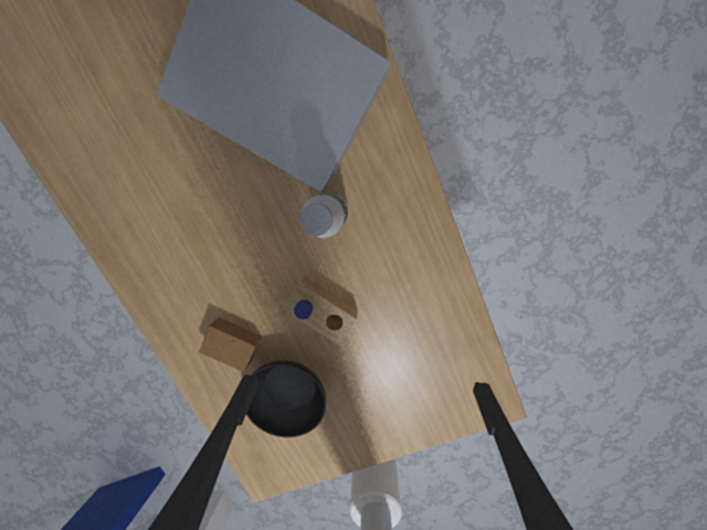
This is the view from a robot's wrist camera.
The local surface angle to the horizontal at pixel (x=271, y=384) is 0 degrees.
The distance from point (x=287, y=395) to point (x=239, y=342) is 0.12 m.
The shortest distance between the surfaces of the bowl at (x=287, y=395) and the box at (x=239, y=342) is 0.01 m.
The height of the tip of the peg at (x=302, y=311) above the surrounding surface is 0.01 m.
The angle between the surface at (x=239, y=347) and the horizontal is 1 degree.
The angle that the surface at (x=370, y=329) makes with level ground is 0 degrees.
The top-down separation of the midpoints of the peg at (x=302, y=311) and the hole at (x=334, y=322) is 0.05 m.
